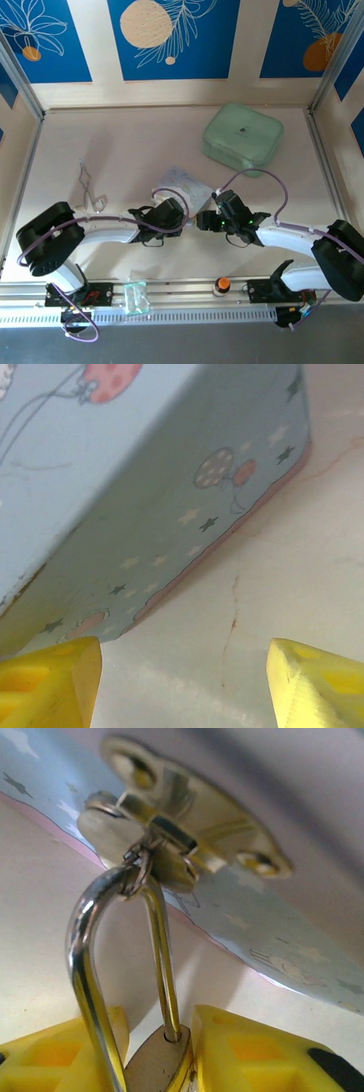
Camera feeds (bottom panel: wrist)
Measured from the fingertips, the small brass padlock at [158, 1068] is 15 millimeters away.
